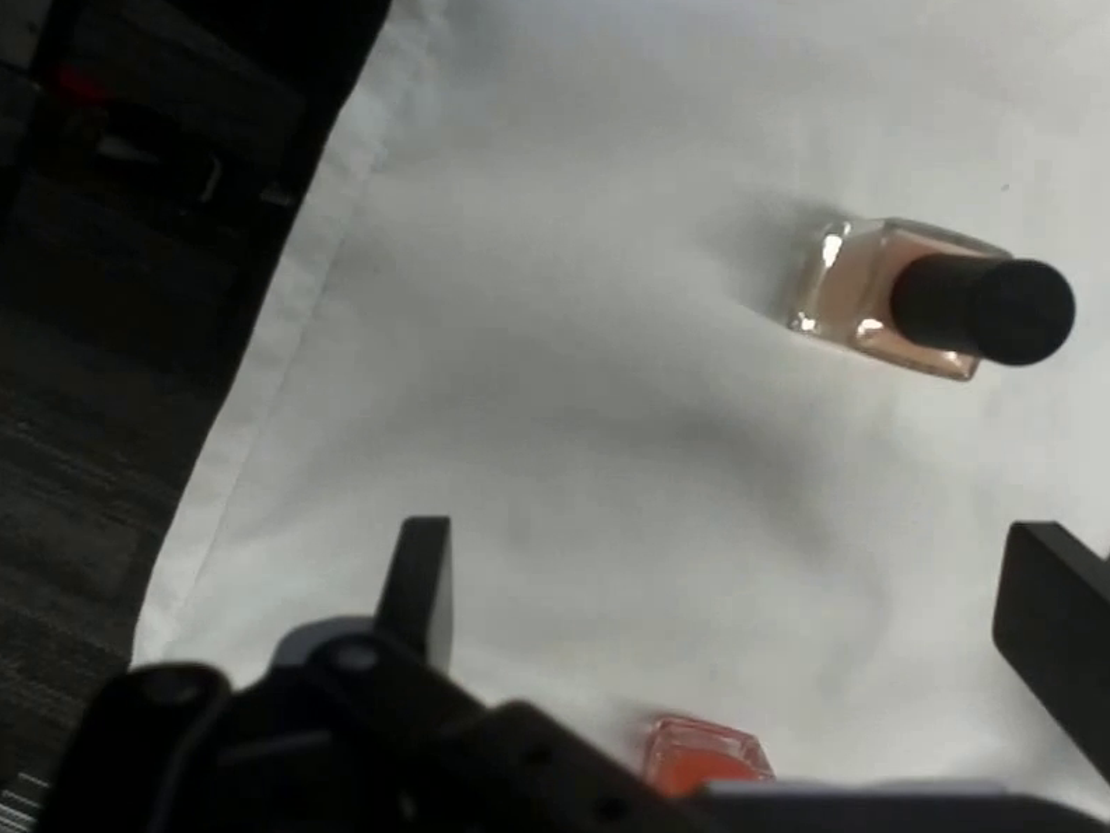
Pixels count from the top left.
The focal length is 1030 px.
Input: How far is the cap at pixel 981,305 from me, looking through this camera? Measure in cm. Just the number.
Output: 16.2
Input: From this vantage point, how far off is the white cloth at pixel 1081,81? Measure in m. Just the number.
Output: 0.230
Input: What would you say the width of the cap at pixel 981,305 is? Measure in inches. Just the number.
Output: 0.6
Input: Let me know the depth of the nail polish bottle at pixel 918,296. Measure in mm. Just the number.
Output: 182
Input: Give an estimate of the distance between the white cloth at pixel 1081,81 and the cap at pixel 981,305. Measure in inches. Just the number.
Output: 4.1
